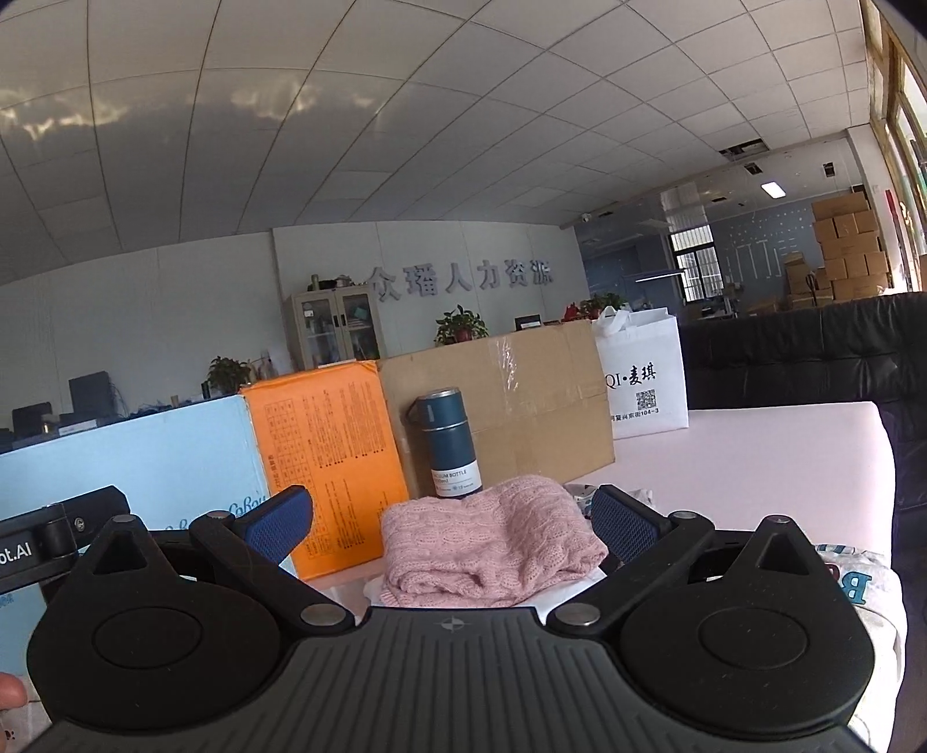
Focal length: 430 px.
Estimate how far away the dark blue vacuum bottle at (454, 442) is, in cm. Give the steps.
Physical size ≈ 6.1 cm
Endpoints: (429, 449), (471, 438)
Apparent size = √((471 − 429)² + (449 − 438)²) = 43 px
Depth = focal length × physical size ÷ apparent size = 430 × 6.1 ÷ 43 = 61.0 cm
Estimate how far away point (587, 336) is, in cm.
78.9
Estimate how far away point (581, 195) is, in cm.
469.8
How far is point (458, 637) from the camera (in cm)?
5.2
